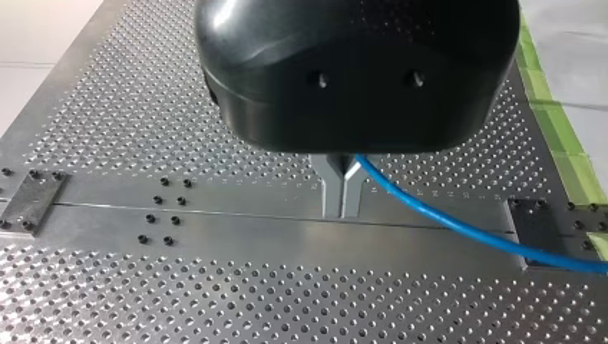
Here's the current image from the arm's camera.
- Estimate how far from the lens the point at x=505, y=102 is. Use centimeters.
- About 69.9 cm.
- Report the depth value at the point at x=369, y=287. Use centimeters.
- Maybe 48.4 cm.
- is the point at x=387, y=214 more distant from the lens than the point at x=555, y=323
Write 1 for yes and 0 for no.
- 1
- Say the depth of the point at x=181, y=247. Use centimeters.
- 51.2 cm from the camera.
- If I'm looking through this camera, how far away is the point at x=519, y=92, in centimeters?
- Estimated at 71.7 cm.
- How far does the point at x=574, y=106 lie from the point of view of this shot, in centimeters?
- Estimated at 69.6 cm.
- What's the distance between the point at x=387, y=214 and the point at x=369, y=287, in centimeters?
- Straight line: 10.6 cm.
